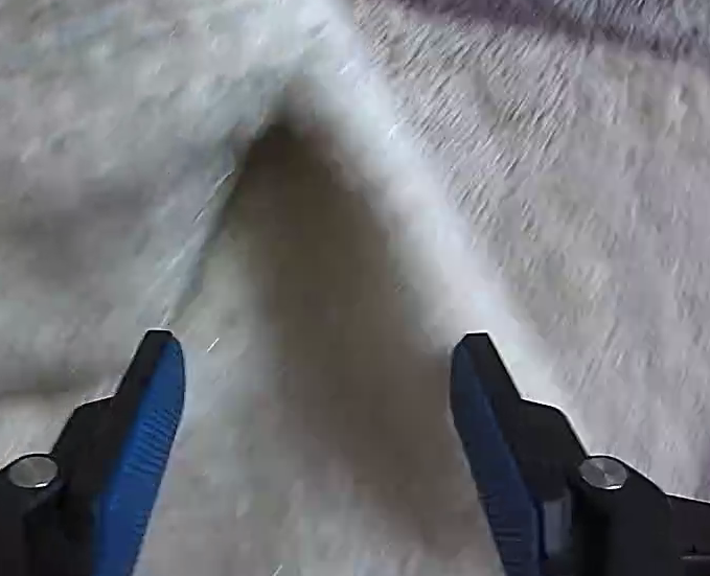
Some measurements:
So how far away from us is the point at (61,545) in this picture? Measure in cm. 6.6 centimetres, roughly.
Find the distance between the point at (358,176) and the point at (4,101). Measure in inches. That's roughly 2.6 inches.
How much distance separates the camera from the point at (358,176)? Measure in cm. Somewhere near 11.6 centimetres.
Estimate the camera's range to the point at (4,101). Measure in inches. 4.0 inches from the camera.
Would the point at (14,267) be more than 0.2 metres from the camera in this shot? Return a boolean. False
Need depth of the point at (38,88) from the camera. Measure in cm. That's 10.2 centimetres.
